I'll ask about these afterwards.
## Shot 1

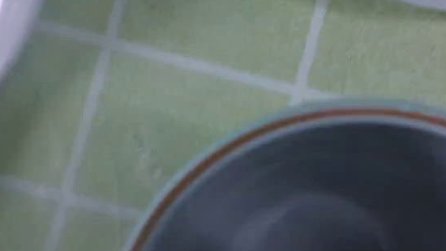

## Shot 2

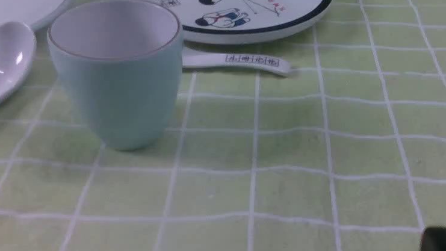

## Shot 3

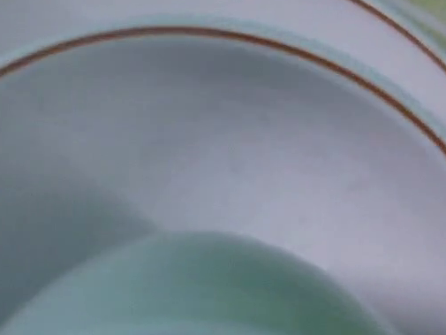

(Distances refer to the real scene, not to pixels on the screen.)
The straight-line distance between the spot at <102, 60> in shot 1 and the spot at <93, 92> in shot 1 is 0.3 in.
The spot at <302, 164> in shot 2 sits 12.9 in from the camera.
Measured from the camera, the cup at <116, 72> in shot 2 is 11.4 in away.
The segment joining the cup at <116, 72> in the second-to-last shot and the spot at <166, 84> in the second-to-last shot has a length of 1.3 in.
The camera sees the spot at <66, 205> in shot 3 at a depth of 6.7 in.
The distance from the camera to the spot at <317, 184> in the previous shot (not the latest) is 12.4 in.
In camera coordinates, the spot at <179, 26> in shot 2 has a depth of 12.2 in.
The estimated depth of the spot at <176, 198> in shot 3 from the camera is 6.9 in.
